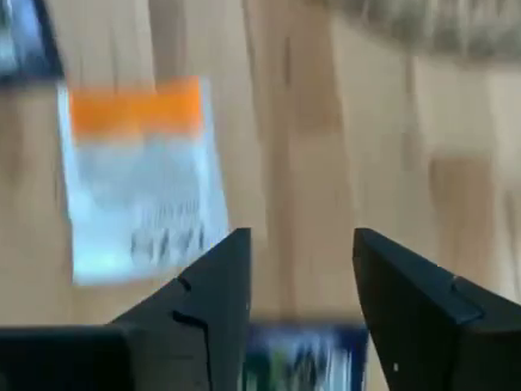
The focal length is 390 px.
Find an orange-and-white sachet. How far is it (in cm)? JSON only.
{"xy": [141, 176], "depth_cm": 16.5}
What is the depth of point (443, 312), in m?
0.06
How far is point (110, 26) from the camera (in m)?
0.17
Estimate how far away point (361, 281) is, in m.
0.10
